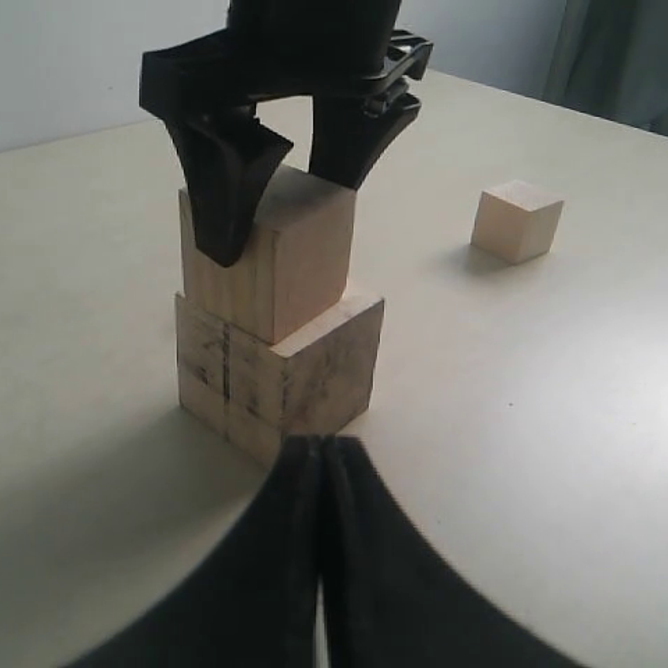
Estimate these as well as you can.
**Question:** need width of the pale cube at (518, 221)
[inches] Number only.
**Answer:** 2.7

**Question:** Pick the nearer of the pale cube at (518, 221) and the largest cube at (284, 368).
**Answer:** largest cube

